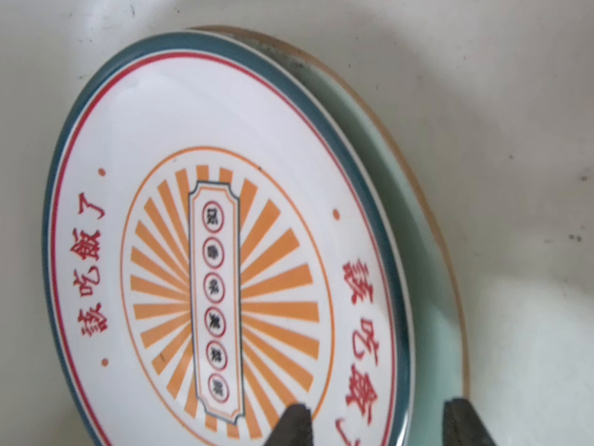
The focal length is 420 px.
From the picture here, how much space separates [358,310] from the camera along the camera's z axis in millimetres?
120

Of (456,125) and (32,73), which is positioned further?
(32,73)

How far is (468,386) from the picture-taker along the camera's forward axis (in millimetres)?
124

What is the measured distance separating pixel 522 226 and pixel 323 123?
0.061m

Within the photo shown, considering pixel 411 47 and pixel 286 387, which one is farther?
pixel 286 387

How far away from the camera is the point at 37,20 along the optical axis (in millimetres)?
200

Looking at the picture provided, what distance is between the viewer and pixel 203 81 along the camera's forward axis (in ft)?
0.462

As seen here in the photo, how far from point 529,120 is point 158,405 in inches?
6.87

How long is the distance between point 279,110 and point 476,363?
9.3 cm

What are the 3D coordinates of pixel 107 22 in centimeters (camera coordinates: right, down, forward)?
(-8.5, -8.8, 20.8)

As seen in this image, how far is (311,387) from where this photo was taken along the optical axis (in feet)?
0.459

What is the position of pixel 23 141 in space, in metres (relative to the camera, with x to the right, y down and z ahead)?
(-0.116, -0.035, 0.208)

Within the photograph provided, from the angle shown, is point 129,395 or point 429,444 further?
point 129,395

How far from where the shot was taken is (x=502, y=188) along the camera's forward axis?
0.108 m

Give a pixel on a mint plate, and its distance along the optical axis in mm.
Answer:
(433, 333), 111 mm

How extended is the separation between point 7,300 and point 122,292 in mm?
58

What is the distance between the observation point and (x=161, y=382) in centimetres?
19.0

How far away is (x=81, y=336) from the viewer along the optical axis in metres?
0.214
